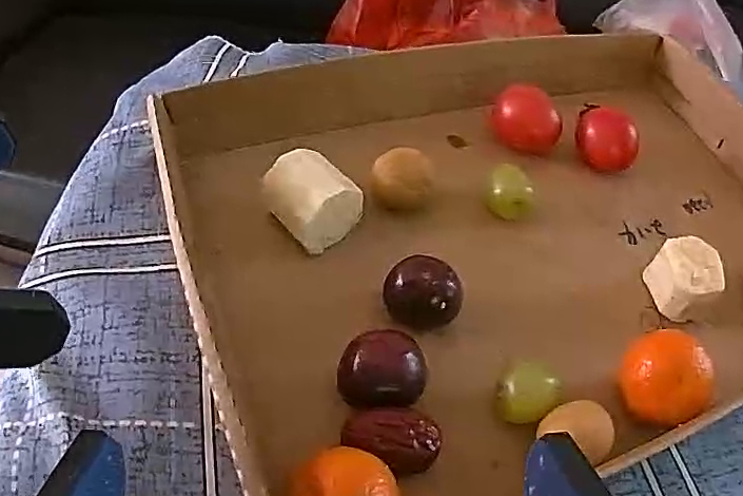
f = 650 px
Operator: Which is more close to camera, the box or the green grape at [528, 386]?
Robot: green grape
Operator: Measure the width of the dark fruit at [423, 290] from the image. Use meters. Roughly is fine. Number only.
Robot: 0.03
Operator: what is distance between the green grape at [528, 386] and the dark fruit at [423, 290]
Use meters. Roughly is fine. Number only.
Robot: 0.05
